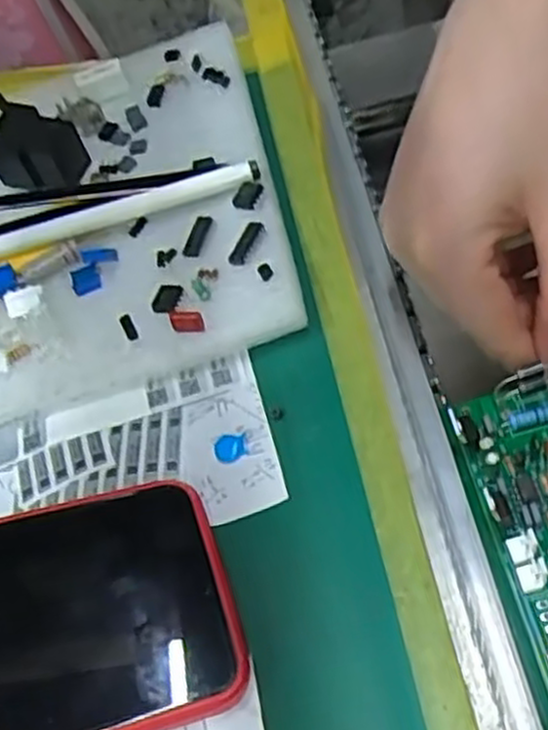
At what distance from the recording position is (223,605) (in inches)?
8.73

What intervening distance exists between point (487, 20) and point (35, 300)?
0.600 ft

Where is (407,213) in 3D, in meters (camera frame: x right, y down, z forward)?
(0.042, -0.045, 0.246)

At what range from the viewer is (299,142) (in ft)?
1.145

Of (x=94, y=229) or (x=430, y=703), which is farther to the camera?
(x=94, y=229)

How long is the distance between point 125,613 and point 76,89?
0.248 meters

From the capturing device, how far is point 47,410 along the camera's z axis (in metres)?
0.290

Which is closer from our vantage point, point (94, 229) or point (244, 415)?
point (244, 415)

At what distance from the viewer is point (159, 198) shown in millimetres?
325

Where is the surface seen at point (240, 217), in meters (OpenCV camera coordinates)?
(-0.011, -0.053, 0.312)

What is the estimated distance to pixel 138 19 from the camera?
0.675 metres

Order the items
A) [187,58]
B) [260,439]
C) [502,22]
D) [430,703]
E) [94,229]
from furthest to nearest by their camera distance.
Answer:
[187,58]
[94,229]
[260,439]
[502,22]
[430,703]

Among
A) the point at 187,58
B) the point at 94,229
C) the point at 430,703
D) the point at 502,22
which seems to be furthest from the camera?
the point at 187,58

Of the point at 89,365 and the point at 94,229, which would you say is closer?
the point at 89,365

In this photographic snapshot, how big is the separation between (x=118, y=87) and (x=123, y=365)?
0.513 feet

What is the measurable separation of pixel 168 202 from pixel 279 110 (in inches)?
3.00

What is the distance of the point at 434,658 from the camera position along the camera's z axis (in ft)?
0.648

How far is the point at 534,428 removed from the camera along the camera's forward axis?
250 millimetres

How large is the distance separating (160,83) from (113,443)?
17.8cm

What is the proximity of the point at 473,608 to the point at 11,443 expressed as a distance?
0.582 ft

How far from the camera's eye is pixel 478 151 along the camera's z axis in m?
0.235

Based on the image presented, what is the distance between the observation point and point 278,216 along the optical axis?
0.310 metres

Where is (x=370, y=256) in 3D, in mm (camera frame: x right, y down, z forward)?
(38, -40, 304)
